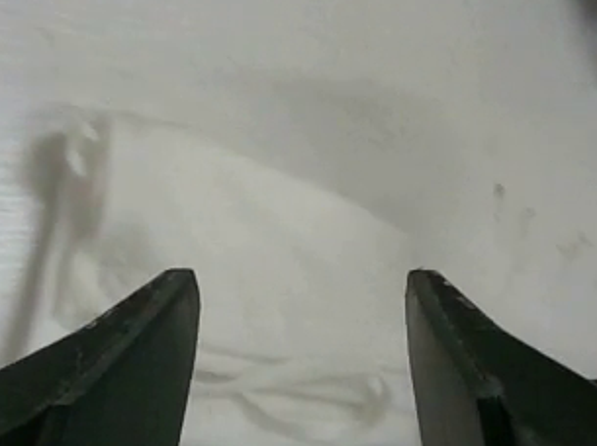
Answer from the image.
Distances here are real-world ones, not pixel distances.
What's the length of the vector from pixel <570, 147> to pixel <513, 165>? roughly 8.2 cm
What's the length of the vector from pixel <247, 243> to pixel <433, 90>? roughly 19.0 cm
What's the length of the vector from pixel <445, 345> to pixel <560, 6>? roughly 53.2 cm
